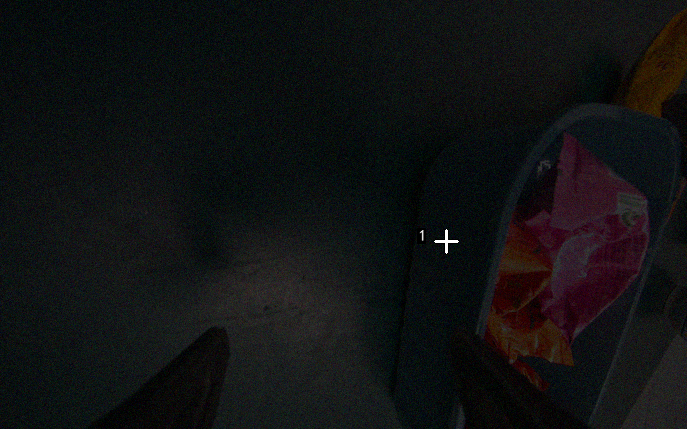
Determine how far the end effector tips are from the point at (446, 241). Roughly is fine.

about 0.07 m

